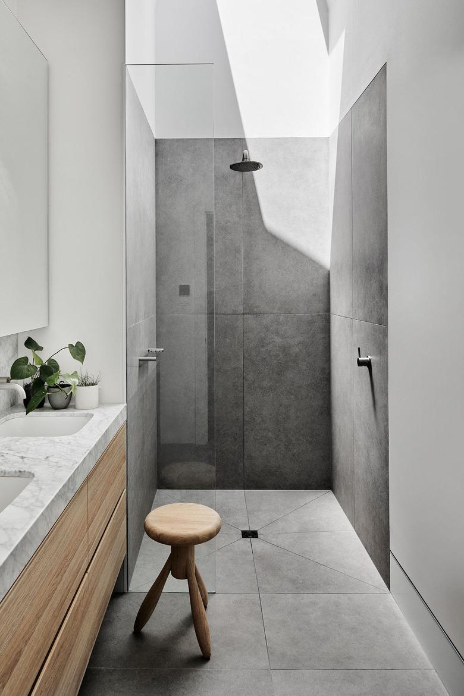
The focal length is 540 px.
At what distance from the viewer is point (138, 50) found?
2760mm

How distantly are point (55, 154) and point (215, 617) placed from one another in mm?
2031

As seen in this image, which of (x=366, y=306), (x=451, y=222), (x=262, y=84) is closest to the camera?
(x=451, y=222)

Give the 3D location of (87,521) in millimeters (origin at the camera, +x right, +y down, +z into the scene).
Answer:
(-419, 504, 1572)

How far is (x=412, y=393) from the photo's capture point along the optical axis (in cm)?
204

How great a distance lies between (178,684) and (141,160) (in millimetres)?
1941

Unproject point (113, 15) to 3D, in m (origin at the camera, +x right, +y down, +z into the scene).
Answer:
(-0.49, -1.38, 2.25)

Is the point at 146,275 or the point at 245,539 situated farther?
the point at 245,539

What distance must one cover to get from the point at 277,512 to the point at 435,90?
2434 mm

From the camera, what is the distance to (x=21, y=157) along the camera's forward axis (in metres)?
2.02

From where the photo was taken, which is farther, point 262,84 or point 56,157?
point 262,84

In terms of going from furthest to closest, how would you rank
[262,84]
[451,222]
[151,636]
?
1. [262,84]
2. [151,636]
3. [451,222]

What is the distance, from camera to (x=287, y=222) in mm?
3627

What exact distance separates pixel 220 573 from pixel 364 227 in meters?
1.83

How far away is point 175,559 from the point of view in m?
2.06

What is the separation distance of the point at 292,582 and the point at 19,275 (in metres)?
1.79

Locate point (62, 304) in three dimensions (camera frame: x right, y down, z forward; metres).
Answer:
(-0.73, -0.19, 2.32)

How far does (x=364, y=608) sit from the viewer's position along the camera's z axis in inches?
89.4

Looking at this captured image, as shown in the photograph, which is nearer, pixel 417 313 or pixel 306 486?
pixel 417 313

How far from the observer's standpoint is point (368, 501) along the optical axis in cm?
271

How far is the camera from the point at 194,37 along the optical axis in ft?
11.9

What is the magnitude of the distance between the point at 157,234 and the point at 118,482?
1015mm

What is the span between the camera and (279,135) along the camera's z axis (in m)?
3.60
